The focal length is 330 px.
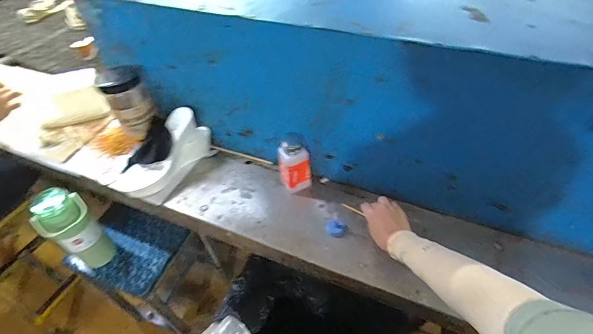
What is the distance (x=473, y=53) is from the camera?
1.448ft

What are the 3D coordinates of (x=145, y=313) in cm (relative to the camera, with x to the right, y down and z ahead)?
(-55.8, 53.8, 120.2)

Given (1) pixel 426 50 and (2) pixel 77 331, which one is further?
(2) pixel 77 331

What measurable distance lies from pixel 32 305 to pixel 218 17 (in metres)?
1.419

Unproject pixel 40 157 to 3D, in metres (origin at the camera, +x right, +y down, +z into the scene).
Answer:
(-0.659, -0.025, 0.841)

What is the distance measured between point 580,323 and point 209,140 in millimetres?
731

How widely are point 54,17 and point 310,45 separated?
153.6 centimetres

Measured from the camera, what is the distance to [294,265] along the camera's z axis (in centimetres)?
67.4

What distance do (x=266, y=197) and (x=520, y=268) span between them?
20.25 inches

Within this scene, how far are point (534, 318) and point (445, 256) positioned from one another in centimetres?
17.6

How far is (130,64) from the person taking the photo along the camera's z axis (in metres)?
0.742

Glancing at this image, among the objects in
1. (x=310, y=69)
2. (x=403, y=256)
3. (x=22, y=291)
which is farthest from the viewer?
(x=22, y=291)

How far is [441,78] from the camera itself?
1.604 ft

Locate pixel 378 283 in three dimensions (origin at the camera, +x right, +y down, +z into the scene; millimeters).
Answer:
(151, 213, 598)

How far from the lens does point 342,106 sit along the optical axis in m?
0.600

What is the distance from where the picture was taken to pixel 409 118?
1.840ft

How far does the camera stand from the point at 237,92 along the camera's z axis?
67.0 centimetres

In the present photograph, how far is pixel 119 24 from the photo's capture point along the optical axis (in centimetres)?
67.7

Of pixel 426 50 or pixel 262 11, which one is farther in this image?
pixel 262 11

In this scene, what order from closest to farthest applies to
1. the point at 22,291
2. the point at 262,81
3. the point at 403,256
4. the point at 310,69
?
the point at 403,256, the point at 310,69, the point at 262,81, the point at 22,291

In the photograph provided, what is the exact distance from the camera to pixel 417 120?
1.836ft

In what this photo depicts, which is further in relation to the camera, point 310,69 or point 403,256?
point 310,69

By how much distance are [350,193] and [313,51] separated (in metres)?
0.327
